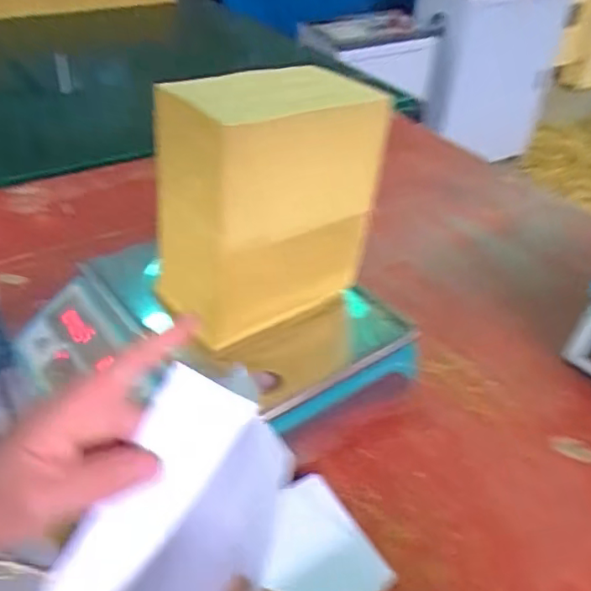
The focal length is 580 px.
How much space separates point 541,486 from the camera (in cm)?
55.0

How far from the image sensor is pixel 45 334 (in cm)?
60.8

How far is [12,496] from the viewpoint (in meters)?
0.275

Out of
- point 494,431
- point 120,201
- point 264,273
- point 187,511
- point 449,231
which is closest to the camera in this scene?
point 187,511

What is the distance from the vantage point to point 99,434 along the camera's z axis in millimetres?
304

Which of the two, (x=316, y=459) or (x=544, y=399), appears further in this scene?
(x=544, y=399)

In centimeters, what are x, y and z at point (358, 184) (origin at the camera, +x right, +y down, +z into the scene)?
(5.7, -10.1, 52.6)

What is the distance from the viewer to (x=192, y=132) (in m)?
0.457

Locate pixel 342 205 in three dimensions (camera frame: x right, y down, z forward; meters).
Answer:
(0.043, -0.082, 0.530)

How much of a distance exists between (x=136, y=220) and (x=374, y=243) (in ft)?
1.149

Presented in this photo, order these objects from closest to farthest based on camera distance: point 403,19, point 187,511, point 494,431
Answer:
point 187,511 < point 494,431 < point 403,19

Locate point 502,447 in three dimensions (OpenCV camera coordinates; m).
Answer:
(0.207, 0.152, 0.582)

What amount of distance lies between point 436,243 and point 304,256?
46.6 centimetres

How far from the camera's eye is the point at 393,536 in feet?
1.667

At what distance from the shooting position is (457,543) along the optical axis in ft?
1.644

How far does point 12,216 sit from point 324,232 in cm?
60.7

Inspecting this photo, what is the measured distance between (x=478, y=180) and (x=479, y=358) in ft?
1.694

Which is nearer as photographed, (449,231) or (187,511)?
(187,511)

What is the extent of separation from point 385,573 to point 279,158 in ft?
1.113

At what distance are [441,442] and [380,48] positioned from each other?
6.973 ft

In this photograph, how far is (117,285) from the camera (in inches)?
23.24

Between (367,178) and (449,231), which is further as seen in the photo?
(449,231)

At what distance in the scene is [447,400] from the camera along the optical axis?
0.631 meters
